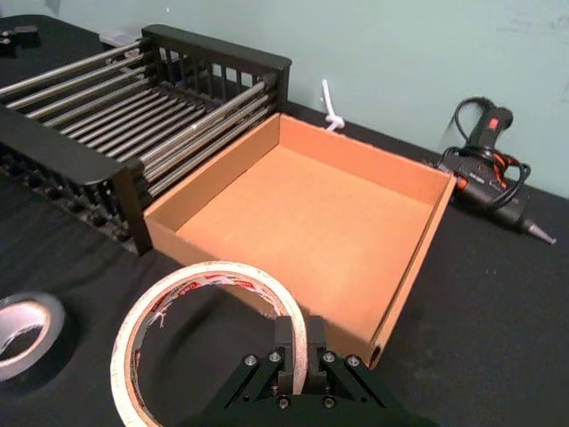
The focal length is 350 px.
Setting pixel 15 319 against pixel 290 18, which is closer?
pixel 15 319

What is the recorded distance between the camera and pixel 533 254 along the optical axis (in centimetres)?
30.9

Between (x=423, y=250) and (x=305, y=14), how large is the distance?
1.068ft

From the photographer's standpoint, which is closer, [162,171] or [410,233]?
[162,171]

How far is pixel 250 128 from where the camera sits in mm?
377

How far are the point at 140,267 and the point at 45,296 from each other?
0.067 m

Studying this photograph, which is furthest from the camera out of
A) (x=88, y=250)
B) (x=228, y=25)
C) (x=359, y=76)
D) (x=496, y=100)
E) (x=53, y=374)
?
(x=228, y=25)

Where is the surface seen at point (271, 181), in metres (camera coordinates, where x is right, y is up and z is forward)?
(-0.016, 0.038, 0.366)

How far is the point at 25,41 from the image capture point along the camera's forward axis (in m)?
0.340

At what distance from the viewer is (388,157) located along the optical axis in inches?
13.73

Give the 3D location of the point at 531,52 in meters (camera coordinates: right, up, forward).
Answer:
(0.228, 0.156, 0.324)

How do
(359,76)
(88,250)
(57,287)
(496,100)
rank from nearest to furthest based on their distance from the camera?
(57,287)
(88,250)
(496,100)
(359,76)

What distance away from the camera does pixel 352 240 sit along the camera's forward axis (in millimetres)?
312

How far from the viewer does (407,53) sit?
0.383m

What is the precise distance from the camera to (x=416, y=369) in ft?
0.762

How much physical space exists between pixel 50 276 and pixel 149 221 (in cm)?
9.2

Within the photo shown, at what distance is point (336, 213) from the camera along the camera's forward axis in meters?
0.335

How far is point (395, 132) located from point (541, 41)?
16.9 cm

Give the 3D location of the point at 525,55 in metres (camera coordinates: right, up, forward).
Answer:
(0.226, 0.154, 0.327)

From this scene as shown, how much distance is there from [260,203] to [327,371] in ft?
0.701

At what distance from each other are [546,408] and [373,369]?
4.22 inches

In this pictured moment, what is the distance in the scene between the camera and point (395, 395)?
0.722 feet

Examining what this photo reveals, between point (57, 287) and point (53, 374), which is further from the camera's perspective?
point (57, 287)
